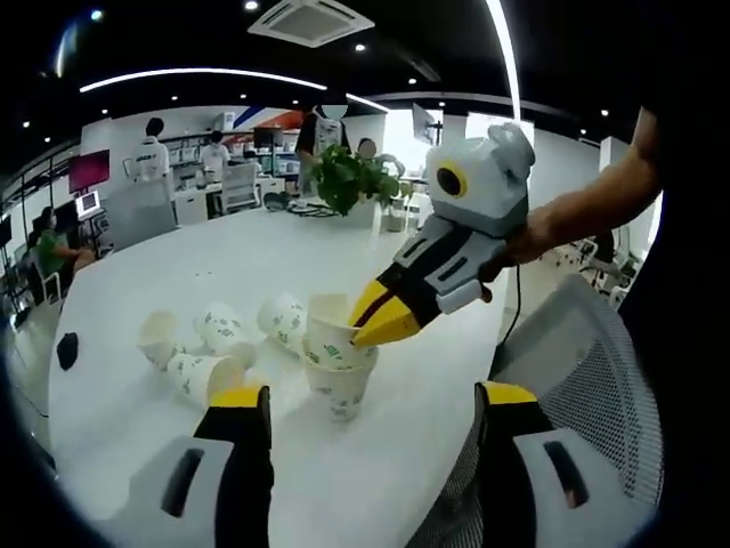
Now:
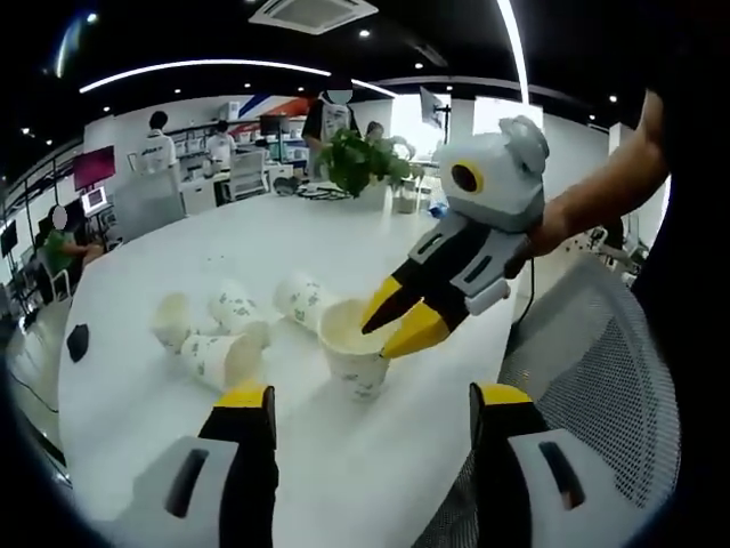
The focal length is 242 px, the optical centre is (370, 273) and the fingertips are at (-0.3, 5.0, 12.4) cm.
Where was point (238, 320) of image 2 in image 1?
[223, 340]
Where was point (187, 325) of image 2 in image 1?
[173, 344]
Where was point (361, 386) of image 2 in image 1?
[335, 403]
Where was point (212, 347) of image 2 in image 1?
[196, 367]
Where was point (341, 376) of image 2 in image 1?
[321, 391]
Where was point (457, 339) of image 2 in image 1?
[439, 360]
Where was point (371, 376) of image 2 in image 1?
[347, 393]
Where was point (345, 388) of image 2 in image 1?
[324, 404]
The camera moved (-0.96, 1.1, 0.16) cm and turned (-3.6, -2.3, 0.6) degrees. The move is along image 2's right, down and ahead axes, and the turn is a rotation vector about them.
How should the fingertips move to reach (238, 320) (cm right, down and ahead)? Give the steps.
In image 1: (223, 340)
Lens distortion: too large to triangulate
Estimated depth ≈ 25.2 cm
Right of the camera ≈ -15.6 cm
Down from the camera ≈ 5.6 cm
Offset = (right, down, depth) − fingertips = (-15.6, 5.6, 25.2) − (-0.3, 5.0, 12.4) = (-15.3, 0.6, 12.8) cm
Between the fingers? no
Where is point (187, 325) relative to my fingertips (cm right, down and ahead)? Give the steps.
In image 1: (173, 344)
Lens distortion: too large to triangulate
Estimated depth ≈ 21.6 cm
Right of the camera ≈ -21.3 cm
Down from the camera ≈ 6.1 cm
Offset = (right, down, depth) − fingertips = (-21.3, 6.1, 21.6) − (-0.3, 5.0, 12.4) = (-21.0, 1.1, 9.2) cm
Between the fingers? no
